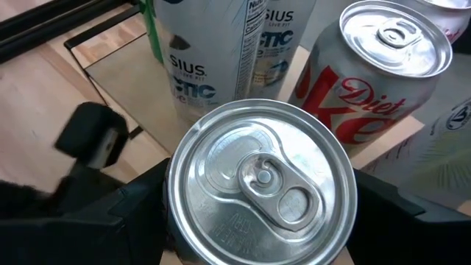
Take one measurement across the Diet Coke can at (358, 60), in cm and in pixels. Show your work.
Actual size: about 6.0 cm
Edges: (324, 29), (414, 110)
Apparent size = sqrt((414 - 324)^2 + (110 - 29)^2) = 121 px
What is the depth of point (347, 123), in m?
0.128
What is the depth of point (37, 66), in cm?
41.7
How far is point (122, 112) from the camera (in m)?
0.238
